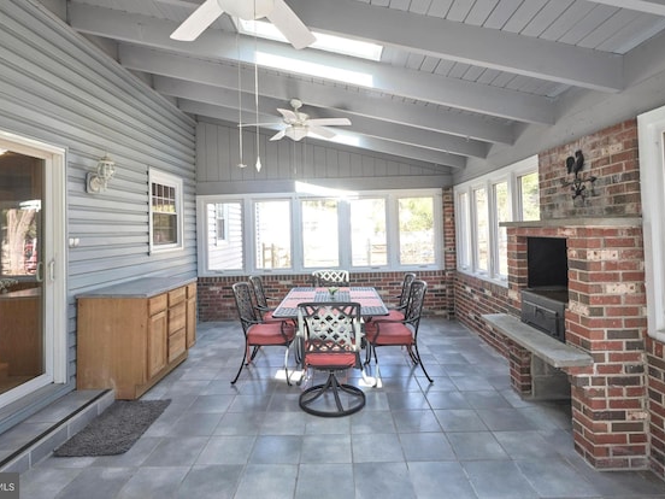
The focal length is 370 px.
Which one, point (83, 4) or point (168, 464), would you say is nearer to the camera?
point (168, 464)

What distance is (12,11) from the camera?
2.79 metres

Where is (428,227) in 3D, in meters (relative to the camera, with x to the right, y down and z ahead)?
(1.71, -0.40, 6.74)

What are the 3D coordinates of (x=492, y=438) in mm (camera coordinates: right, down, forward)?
(1173, 1388, 2781)

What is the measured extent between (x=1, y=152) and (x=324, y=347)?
300 centimetres

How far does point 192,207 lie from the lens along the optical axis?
21.5 ft

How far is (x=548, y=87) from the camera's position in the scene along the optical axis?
3352 mm

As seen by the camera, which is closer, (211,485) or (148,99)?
(211,485)

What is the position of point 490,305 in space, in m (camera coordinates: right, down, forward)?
(2.11, 0.75, 5.04)

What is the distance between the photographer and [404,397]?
3.49 m

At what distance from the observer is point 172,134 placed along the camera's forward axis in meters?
5.74

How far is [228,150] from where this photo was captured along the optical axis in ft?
22.1

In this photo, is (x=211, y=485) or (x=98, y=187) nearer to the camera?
(x=211, y=485)

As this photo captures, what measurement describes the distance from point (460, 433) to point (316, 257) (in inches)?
170

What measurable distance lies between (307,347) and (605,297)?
223cm

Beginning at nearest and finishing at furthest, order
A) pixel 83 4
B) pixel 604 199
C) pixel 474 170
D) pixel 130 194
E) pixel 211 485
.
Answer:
pixel 211 485, pixel 604 199, pixel 83 4, pixel 130 194, pixel 474 170

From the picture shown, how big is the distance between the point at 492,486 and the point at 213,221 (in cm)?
589

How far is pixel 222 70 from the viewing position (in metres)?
4.41

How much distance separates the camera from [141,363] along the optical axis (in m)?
3.50

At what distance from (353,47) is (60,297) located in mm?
3486

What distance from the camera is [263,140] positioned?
6.73 metres

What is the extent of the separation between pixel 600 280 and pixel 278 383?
293 cm

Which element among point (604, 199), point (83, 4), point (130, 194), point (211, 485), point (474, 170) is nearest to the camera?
point (211, 485)
